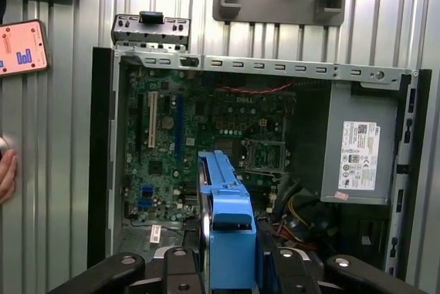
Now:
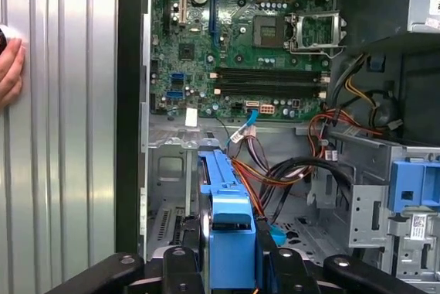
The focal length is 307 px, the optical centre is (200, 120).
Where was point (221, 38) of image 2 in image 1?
[186, 157]
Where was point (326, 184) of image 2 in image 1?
hidden
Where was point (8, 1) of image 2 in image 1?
[3, 116]
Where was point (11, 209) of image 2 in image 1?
[2, 290]
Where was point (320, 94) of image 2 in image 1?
[267, 210]
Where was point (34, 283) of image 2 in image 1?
out of view
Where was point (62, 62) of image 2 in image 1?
[50, 169]
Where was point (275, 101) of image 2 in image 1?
hidden
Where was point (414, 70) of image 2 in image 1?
hidden
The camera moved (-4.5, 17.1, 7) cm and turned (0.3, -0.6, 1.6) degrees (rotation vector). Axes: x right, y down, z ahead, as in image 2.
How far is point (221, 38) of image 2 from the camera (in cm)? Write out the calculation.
In image 1: (186, 157)
Lens distortion: small
Without the rotation = (186, 157) rotated by (-0.3, 0.6, -1.6) degrees = (190, 159)
Parallax in y = 159 - 38 = 121 px
Pixels from centre = 159 - 120 = 39 px
Depth = (focal length · move down - pixels from centre · move ahead) / parallax = (307 · 17.1 - 39 · 7) / 121 = (5249.7 - 273) / 121 = 4976.7 / 121 = 41.1 cm
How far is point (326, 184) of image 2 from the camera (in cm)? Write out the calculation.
In image 1: hidden, so can't triangulate
Depth ≈ 38.5 cm
